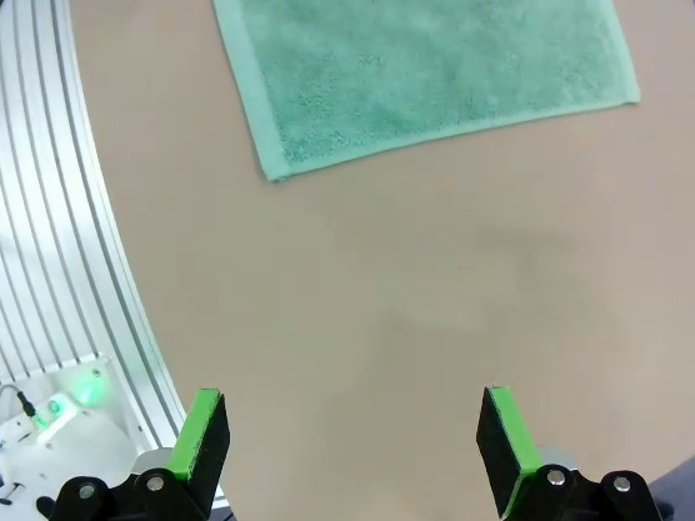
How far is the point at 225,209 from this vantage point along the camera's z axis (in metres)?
0.323

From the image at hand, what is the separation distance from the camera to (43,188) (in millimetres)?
432

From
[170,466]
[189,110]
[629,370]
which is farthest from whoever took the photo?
[629,370]

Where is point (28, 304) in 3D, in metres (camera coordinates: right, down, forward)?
(-0.386, 0.049, 0.451)

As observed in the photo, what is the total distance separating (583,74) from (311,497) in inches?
17.31

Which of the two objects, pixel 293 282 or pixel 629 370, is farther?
pixel 629 370

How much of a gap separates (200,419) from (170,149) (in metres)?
0.254

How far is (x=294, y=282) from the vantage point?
336 millimetres

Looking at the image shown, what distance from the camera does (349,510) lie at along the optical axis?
1.225 feet

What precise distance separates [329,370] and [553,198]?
228 mm

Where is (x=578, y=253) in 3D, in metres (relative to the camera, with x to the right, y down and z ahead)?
(0.195, -0.008, 0.351)

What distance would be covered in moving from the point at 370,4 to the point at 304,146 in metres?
0.123

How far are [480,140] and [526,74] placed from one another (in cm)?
7.1

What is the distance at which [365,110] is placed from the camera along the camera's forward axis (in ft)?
1.048

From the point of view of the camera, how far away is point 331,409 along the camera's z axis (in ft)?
1.164

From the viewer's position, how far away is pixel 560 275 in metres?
0.352

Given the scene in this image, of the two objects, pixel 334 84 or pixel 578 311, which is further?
pixel 578 311

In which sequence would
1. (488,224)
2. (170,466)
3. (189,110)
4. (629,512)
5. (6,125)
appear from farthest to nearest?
1. (6,125)
2. (488,224)
3. (189,110)
4. (170,466)
5. (629,512)

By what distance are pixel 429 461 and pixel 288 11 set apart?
0.389 metres

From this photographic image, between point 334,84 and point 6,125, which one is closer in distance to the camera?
point 334,84

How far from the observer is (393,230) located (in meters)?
0.336

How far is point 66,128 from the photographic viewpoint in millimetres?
424

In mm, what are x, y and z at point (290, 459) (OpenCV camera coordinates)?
(-48, 169, 360)
